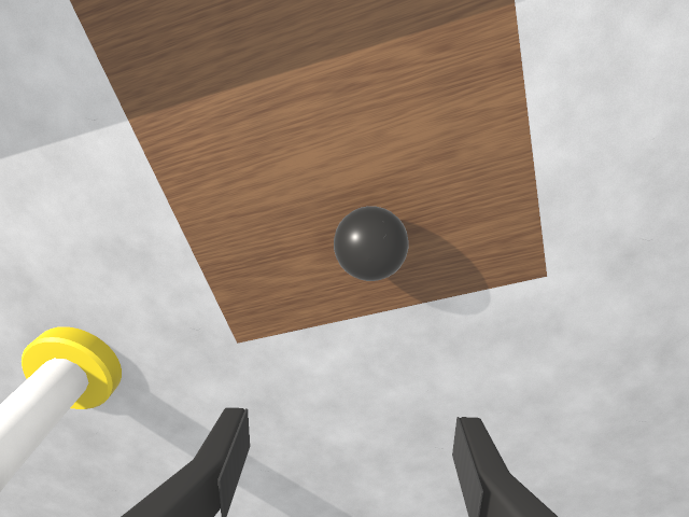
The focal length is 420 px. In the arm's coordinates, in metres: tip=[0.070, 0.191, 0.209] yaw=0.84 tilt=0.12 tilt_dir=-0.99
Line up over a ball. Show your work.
Ball: pixel (370, 243)
Spot straight below the gripper: (367, 192)
Error right in the image ≈ 0.003 m
Error up in the image ≈ -0.020 m
Image right, in the arm's axes = (cos(yaw), sin(yaw)) = (cos(0.84), sin(0.84)) = (0.667, 0.745)
Image up, in the arm's axes = (-sin(yaw), cos(yaw)) = (-0.745, 0.667)
Move = error right × image right + error up × image up = 0.003 × (0.667, 0.745) + (-0.020) × (-0.745, 0.667) = (0.017, -0.011) m
Target = tip + move = (0.070, 0.191) + (0.017, -0.011) = (0.087, 0.180) m
Length of the move = √(0.017² + (-0.011)²) = 0.02025 m
Lined up before the move (within 0.02 m)? 0.02025 ≥ 0.02, so no
